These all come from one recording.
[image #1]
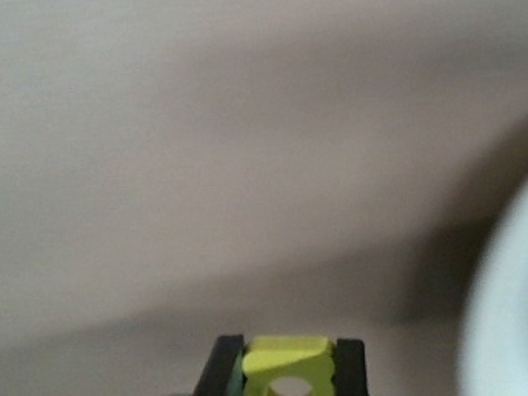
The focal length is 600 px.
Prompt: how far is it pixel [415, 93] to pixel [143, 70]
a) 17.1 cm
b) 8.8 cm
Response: b)

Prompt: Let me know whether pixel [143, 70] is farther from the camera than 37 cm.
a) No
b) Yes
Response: a)

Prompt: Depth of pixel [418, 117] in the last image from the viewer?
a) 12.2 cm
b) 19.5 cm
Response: b)

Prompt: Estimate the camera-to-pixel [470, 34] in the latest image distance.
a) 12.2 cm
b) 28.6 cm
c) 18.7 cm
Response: c)

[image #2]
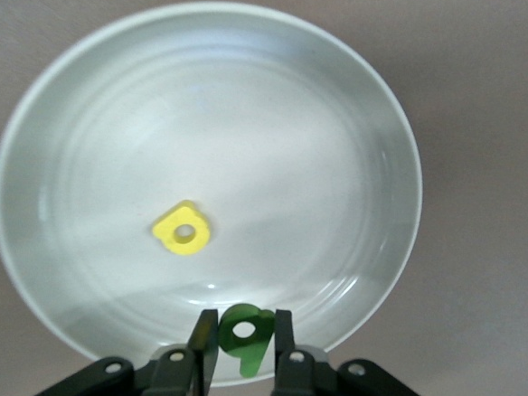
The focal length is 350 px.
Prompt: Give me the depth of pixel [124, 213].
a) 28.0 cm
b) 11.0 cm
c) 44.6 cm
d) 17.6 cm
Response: d)

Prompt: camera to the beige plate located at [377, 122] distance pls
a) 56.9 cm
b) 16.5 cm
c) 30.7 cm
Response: b)

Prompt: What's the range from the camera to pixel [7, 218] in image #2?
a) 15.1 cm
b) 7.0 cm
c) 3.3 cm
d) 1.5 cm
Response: a)

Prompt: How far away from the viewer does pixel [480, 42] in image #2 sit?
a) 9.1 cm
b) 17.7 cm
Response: b)

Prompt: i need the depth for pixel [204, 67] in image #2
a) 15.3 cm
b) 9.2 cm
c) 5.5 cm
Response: a)

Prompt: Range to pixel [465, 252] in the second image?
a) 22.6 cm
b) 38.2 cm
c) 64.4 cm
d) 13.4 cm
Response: a)

